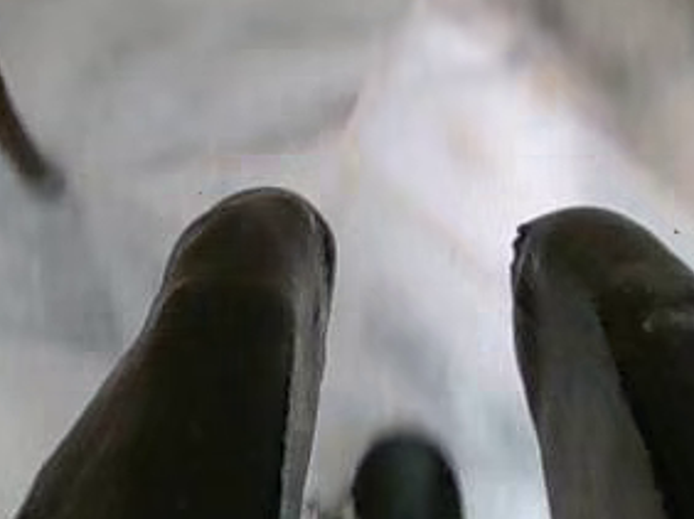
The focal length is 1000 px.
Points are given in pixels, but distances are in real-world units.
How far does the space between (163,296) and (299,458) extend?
19 millimetres

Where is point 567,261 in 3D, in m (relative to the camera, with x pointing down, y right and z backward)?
(0.000, 0.019, -0.086)

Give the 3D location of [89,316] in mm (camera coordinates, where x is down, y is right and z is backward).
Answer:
(37, -173, -669)

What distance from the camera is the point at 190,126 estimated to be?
0.671 m

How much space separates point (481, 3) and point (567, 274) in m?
0.612

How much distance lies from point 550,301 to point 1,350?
0.635m

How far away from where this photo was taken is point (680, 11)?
2.162 feet

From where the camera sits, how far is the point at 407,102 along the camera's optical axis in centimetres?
66.6

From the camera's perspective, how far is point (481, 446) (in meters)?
0.658

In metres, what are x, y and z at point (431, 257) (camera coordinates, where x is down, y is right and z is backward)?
(-0.003, 0.056, -0.663)

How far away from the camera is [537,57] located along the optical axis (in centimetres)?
66.4

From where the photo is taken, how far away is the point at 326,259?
101 millimetres

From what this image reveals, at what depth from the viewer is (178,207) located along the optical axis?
668mm

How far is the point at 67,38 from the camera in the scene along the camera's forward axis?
0.674 meters

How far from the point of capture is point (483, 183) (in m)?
0.663

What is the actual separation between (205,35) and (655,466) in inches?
25.28
